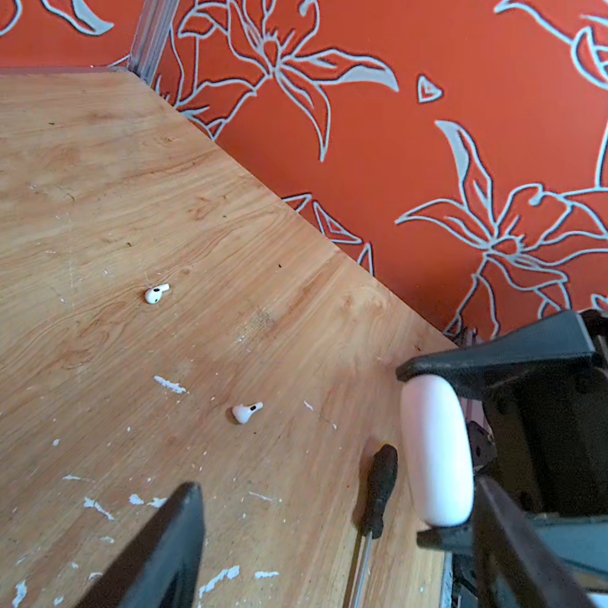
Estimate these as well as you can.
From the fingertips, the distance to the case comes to 0.055m.
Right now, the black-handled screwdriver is 0.331m from the gripper tips.
